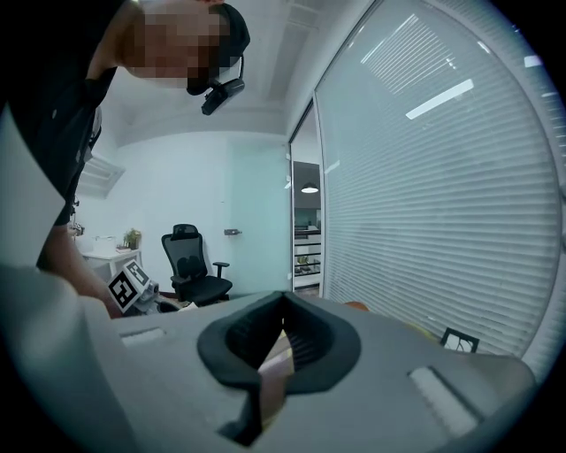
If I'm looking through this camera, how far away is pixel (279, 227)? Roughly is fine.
around 2.0 meters
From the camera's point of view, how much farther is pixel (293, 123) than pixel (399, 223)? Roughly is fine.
around 1.2 meters
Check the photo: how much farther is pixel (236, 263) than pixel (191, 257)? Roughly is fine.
around 0.4 meters
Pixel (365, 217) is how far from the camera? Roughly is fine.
around 0.6 meters
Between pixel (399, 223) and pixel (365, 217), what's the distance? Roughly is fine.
around 0.2 meters
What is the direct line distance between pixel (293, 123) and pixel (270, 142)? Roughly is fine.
around 0.5 meters
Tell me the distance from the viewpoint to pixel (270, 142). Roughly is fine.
around 2.0 meters
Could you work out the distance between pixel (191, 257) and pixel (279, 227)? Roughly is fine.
around 1.3 meters
